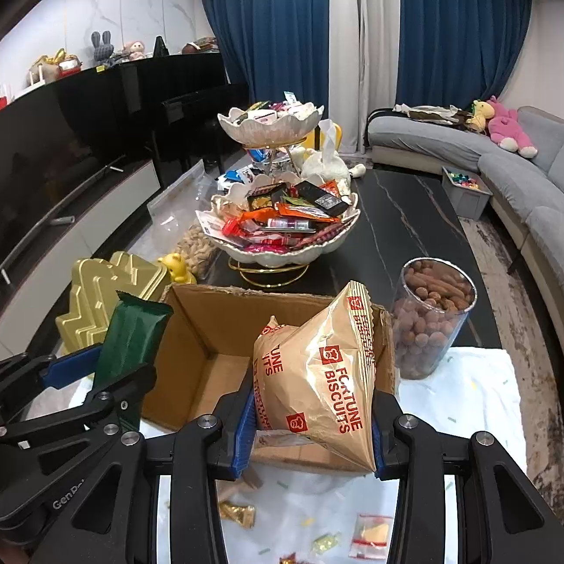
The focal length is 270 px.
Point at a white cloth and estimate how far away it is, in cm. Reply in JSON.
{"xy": [470, 394], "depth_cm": 31.6}
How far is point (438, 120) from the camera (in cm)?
140.0
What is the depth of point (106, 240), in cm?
109.1
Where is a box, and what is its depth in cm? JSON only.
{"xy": [214, 326], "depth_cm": 31.4}
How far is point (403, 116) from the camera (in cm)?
151.6
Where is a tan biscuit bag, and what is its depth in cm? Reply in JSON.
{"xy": [313, 371], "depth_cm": 7.9}
